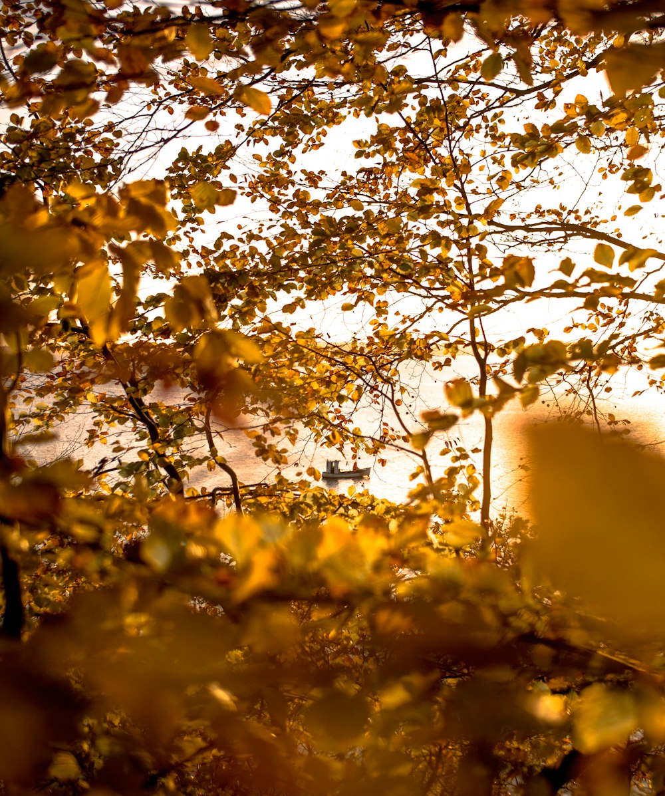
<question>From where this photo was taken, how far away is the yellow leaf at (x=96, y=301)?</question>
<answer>About 63.4 cm</answer>
